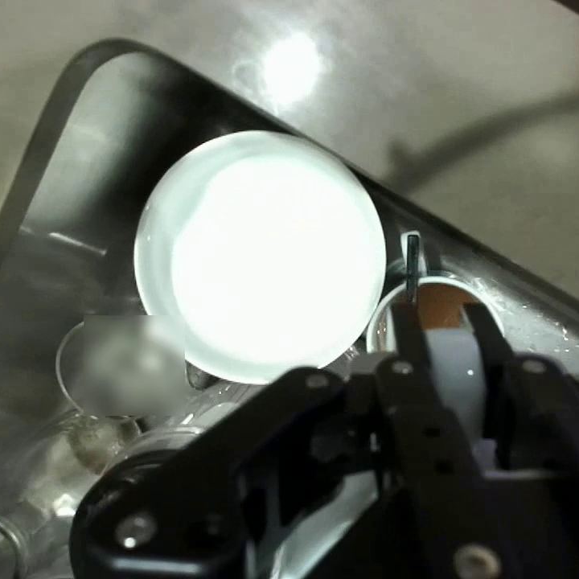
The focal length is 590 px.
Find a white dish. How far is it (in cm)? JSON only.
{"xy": [260, 240], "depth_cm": 38.2}
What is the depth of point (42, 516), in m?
0.38
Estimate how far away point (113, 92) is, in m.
0.30
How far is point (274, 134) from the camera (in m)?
0.36
